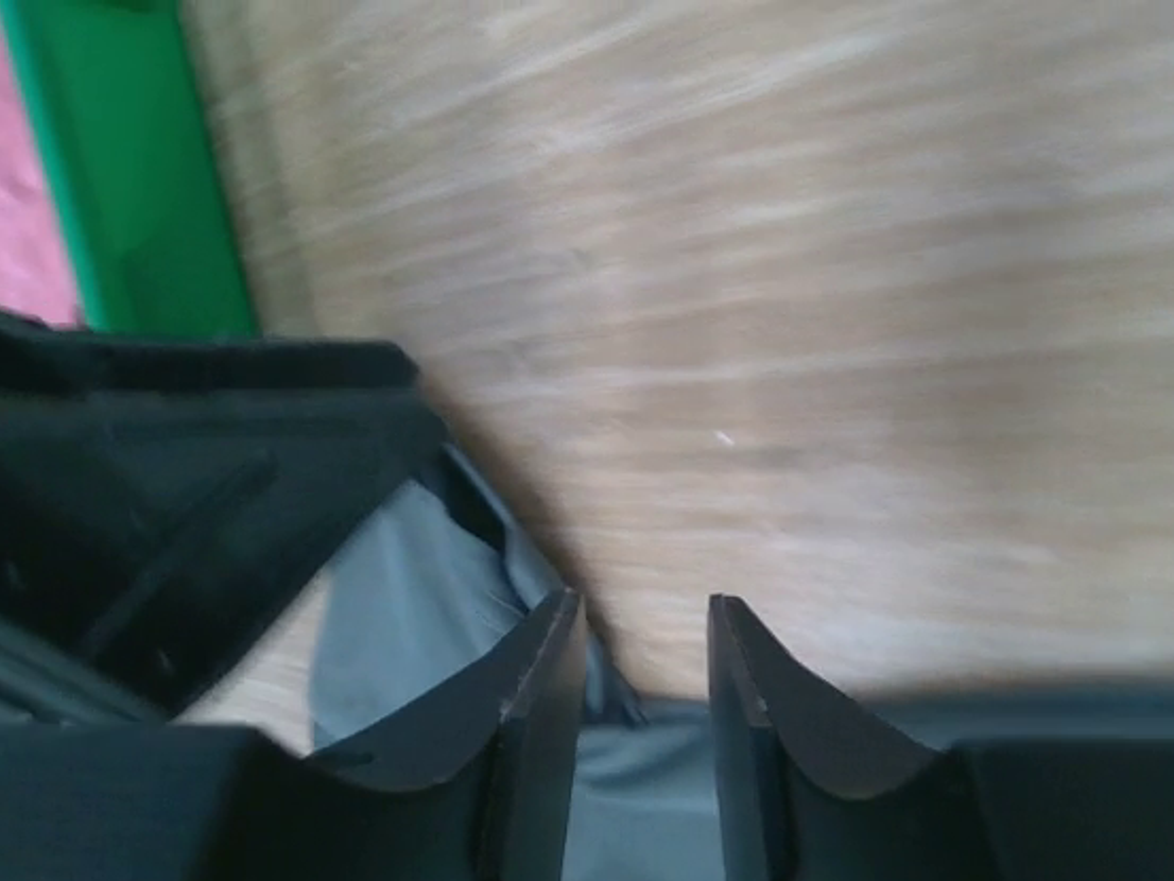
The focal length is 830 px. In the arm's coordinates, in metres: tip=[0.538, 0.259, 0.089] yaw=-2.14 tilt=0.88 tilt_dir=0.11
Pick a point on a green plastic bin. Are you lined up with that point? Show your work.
Green plastic bin: pixel (105, 68)
Going straight down, the gripper lands at: (805, 536)
Error right in the image ~ -0.244 m
Error up in the image ~ 0.130 m
Image right, in the arm's axes = (cos(yaw), sin(yaw)) = (cos(-2.14), sin(-2.14)) = (-0.539, -0.842)
Image up, in the arm's axes = (-sin(yaw), cos(yaw)) = (0.842, -0.539)
Move = error right * image right + error up * image up = -0.244 * (-0.539, -0.842) + 0.130 * (0.842, -0.539) = (0.241, 0.135) m
New position = tip + move = (0.538, 0.259) + (0.241, 0.135) = (0.779, 0.394) m
Length of the move = sqrt(0.241**2 + 0.135**2) = 0.276 m
Lined up (within 0.02 m)? 0.276 >= 0.02, so no
